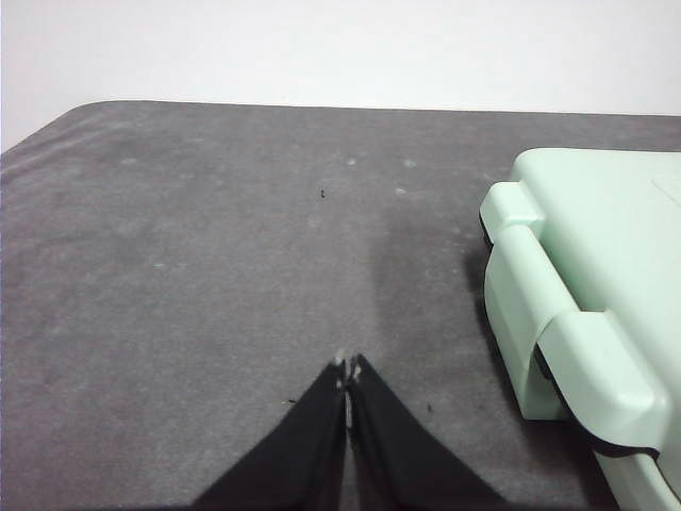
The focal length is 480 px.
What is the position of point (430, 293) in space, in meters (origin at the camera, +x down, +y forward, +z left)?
(0.026, 0.337, -0.057)

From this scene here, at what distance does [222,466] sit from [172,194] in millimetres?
293

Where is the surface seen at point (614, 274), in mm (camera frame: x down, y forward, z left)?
(8, 211, -116)

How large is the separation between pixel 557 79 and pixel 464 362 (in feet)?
1.799

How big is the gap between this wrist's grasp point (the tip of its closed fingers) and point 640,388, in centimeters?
11.1

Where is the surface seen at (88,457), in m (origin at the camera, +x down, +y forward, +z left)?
(0.095, 0.228, 0.122)

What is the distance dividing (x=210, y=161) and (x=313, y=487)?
486 mm

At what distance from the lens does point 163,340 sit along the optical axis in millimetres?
293

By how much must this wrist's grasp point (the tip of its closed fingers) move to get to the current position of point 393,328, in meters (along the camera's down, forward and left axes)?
(0.016, 0.184, -0.027)

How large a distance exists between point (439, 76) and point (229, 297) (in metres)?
0.488

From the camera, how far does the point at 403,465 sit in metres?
0.074

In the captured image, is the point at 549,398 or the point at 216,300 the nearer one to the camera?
the point at 549,398

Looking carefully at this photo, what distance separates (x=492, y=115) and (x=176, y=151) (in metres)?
0.422

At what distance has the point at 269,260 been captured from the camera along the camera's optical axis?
0.366 m

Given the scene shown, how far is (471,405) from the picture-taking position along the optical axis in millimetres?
258

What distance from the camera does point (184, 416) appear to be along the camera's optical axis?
248 mm

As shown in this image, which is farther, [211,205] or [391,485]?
[211,205]

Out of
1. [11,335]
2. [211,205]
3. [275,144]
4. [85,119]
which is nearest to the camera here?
[11,335]

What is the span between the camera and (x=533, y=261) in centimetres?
24.3

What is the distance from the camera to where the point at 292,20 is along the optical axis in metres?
0.627

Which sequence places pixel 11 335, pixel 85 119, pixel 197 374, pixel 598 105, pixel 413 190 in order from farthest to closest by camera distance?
1. pixel 598 105
2. pixel 85 119
3. pixel 413 190
4. pixel 11 335
5. pixel 197 374

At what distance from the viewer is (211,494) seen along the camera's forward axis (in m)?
0.069

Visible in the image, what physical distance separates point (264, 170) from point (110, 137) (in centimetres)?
20.9

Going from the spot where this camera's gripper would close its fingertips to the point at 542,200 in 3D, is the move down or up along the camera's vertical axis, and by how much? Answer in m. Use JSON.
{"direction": "up", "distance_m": 0.061}

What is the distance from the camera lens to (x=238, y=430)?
242 millimetres

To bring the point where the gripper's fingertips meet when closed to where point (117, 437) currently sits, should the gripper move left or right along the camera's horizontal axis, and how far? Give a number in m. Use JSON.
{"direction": "left", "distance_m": 0.114}
